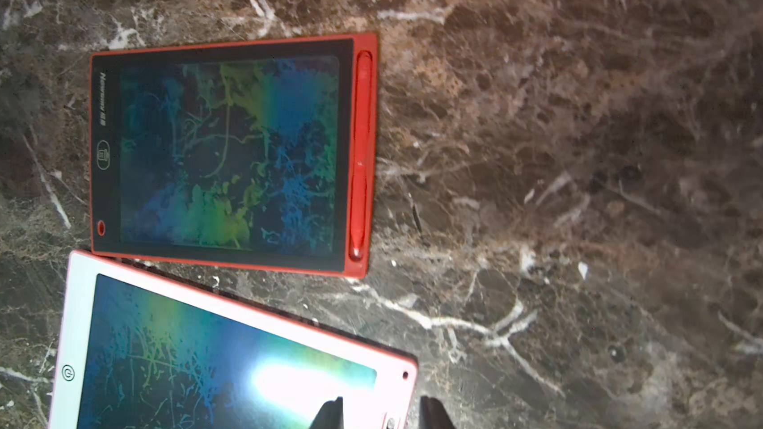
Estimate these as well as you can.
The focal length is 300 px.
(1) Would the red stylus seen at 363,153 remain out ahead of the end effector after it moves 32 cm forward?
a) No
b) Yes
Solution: a
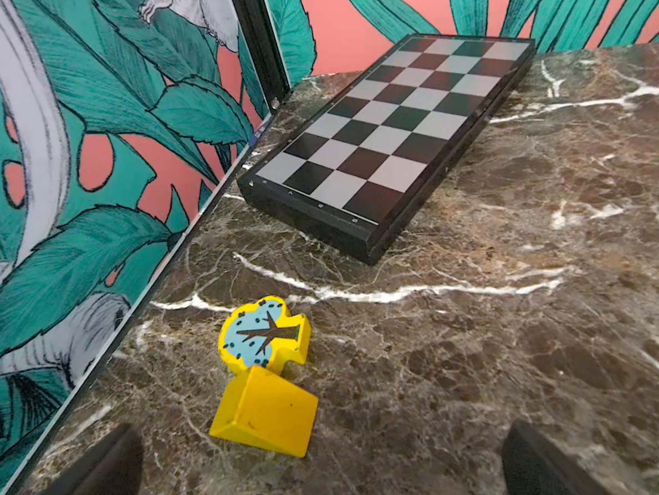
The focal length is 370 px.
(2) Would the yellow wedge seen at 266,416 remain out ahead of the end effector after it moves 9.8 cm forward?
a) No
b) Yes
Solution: a
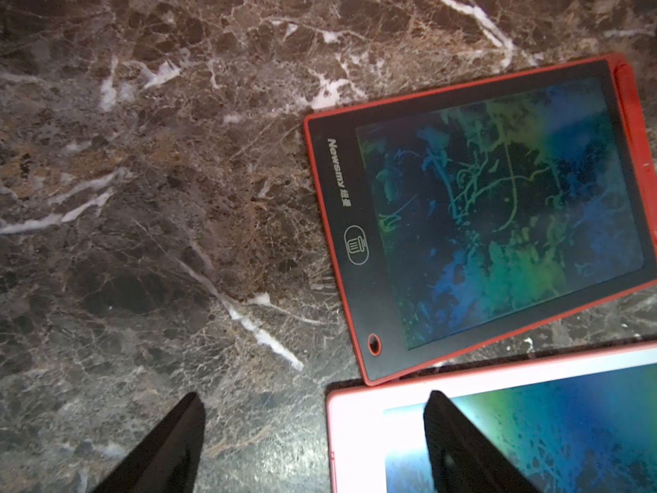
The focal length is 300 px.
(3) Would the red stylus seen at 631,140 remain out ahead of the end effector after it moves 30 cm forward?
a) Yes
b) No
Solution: b
